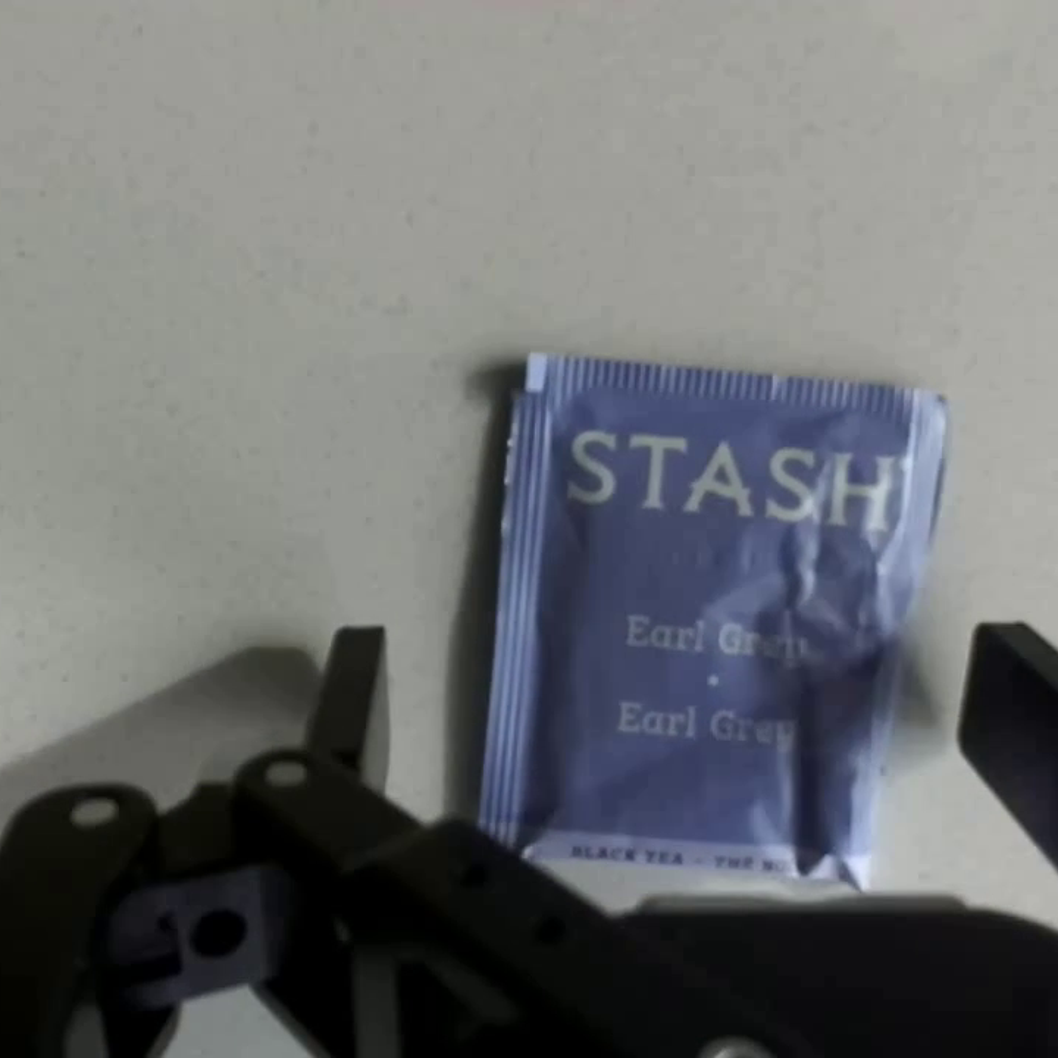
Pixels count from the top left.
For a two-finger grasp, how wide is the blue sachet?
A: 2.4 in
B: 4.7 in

A

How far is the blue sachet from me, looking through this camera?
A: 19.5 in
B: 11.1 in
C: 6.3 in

C

